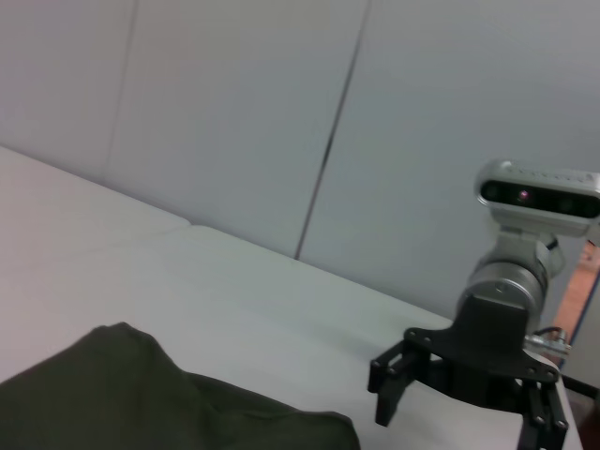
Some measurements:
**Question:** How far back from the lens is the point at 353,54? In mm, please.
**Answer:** The camera is 832 mm from the point at 353,54.

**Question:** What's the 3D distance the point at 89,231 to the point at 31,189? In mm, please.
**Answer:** Roughly 171 mm.

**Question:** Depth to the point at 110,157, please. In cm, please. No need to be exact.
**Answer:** Maybe 99 cm.

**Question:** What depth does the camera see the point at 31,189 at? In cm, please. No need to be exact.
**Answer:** It's 87 cm away.

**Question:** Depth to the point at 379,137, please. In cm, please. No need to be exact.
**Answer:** Roughly 84 cm from the viewpoint.

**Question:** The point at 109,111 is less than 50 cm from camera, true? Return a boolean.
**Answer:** false

